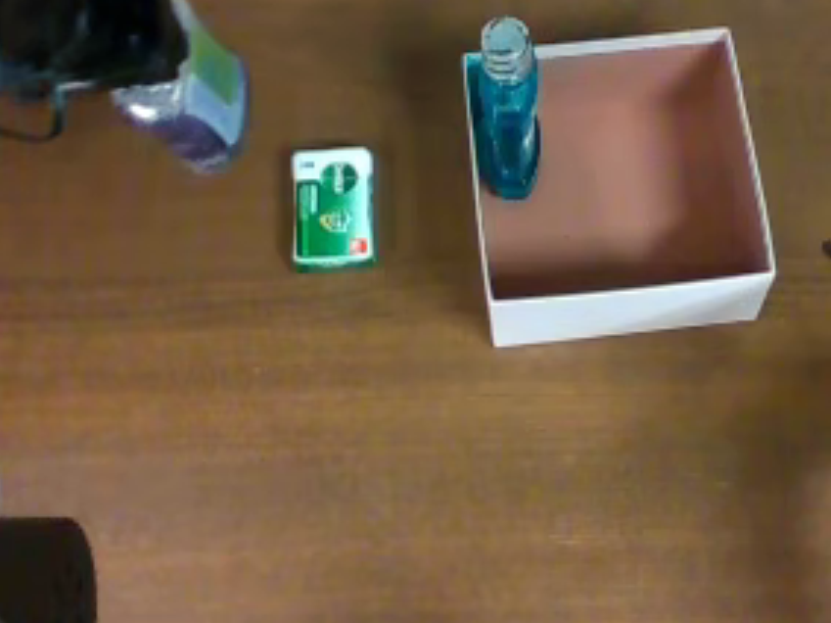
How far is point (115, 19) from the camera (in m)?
0.65
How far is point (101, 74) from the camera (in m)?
0.65
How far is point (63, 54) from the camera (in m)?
0.62
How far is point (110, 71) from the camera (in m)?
0.64
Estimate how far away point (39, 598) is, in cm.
47.3
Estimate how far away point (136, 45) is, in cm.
64.3
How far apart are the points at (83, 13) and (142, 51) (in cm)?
3.6
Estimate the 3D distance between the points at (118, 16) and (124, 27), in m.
0.007
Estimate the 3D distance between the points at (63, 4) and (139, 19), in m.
0.05
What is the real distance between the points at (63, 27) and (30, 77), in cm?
5.9
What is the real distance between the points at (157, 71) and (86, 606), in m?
0.27
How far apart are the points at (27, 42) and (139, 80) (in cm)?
8.0
